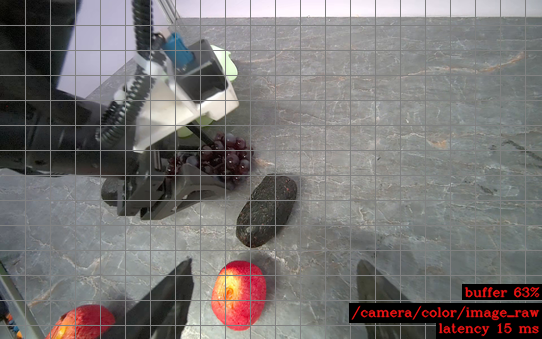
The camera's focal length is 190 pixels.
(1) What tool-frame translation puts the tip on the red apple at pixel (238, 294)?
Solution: Go 3 centimeters to the left, 8 centimeters down and 4 centimeters forward.
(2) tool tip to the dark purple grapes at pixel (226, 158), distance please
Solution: Roughly 17 centimeters.
